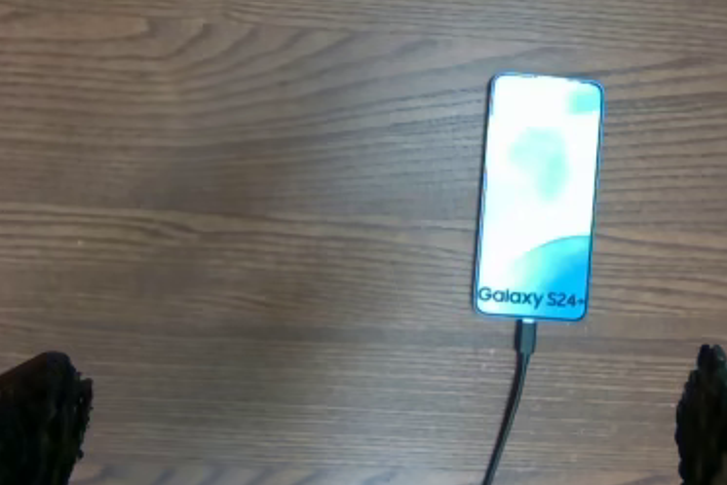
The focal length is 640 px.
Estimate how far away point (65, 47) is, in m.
0.401
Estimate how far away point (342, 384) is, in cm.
40.8
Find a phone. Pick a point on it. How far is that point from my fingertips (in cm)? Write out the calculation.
Where the fingertips would meet: at (385, 390), depth ≈ 9.5 cm
Phone: at (542, 123), depth ≈ 41.3 cm
Forward = object depth - fingertip depth = 41.3 - 9.5 = 31.8 cm
Right of the fingertips ≈ 9.9 cm
Down from the fingertips ≈ -6.2 cm
Distance = √(forward² + right² + down²) = √(31.8² + 9.9² + (-6.2)²) = 33.9 cm
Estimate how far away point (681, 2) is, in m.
0.432
